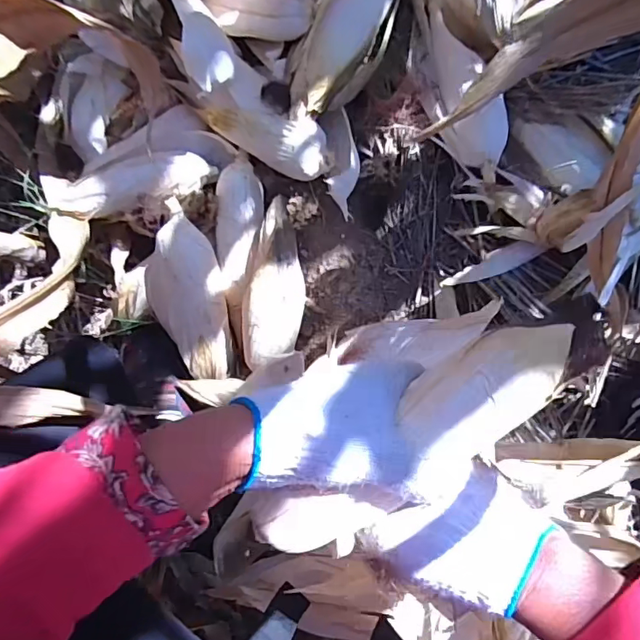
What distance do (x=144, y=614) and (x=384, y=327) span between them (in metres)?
0.378

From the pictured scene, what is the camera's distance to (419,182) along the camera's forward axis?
0.633 metres

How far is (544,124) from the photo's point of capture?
59.3cm

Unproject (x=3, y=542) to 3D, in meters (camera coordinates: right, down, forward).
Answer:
(-0.126, 0.091, 0.199)

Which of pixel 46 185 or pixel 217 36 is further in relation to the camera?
pixel 46 185

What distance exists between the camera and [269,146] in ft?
1.856

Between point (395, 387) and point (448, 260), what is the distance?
400 millimetres

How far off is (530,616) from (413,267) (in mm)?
444

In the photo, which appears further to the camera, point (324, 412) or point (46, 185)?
point (46, 185)

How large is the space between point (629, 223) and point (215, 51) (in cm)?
50.8

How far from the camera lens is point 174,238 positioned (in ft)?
1.858

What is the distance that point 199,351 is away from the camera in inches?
23.70

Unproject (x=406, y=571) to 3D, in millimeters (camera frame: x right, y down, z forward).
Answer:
(53, 154, 280)

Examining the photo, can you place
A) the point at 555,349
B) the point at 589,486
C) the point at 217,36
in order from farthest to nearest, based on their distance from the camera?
the point at 217,36 → the point at 589,486 → the point at 555,349

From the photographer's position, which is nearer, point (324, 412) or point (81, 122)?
point (324, 412)

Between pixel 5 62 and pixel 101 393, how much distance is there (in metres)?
0.290

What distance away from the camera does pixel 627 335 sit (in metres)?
0.614

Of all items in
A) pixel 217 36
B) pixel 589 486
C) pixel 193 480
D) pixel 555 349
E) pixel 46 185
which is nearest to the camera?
pixel 193 480

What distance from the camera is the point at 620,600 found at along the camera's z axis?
23.9 centimetres

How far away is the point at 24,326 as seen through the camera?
0.464 m

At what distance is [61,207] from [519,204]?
52.0cm

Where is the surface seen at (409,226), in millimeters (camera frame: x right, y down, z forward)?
(116, -112, 633)

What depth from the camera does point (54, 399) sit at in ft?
1.316
